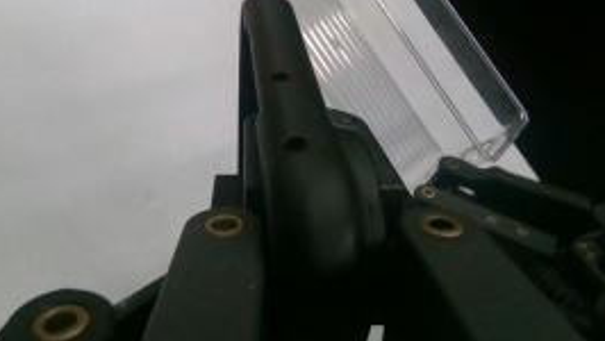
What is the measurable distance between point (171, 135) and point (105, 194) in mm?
52

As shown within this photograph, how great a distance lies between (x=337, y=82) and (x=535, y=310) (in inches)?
12.69

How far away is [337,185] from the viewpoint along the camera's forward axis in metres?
0.076

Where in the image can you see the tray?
[440, 42]

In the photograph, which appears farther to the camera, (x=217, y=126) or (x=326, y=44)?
(x=326, y=44)

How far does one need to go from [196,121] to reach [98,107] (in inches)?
2.19

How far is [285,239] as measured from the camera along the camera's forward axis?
0.073m

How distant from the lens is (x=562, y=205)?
0.186 metres

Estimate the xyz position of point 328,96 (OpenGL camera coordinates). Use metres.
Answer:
(0.018, 0.054, -0.357)

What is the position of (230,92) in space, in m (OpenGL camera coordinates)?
(-0.044, 0.048, -0.296)

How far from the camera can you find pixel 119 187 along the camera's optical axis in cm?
22.4

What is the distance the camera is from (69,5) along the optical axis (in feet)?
0.807

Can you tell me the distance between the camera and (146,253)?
219mm

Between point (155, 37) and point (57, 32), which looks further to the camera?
point (155, 37)

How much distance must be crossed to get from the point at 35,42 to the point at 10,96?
0.115 ft

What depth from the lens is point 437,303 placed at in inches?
2.50

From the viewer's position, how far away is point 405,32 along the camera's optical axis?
47.1 centimetres

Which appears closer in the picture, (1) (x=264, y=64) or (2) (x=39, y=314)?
(2) (x=39, y=314)

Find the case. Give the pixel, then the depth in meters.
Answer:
(371, 39), 0.430 meters
